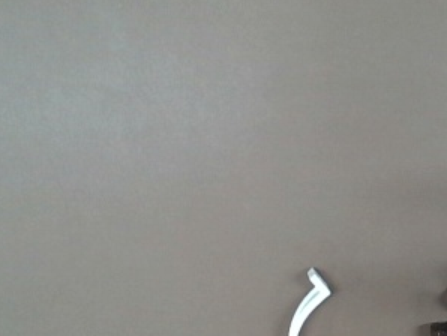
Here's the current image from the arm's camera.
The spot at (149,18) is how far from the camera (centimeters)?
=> The spot at (149,18) sits about 58.2 centimeters away.
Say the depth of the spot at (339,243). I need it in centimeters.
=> Estimated at 56.5 centimeters.
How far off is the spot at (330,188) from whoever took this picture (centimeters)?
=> Maybe 56.4 centimeters.
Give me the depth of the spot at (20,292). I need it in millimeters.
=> I'd say 616 millimeters.
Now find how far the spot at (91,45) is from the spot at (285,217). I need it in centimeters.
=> That's roughly 24.8 centimeters.
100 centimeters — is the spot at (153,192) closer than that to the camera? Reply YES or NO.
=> YES.
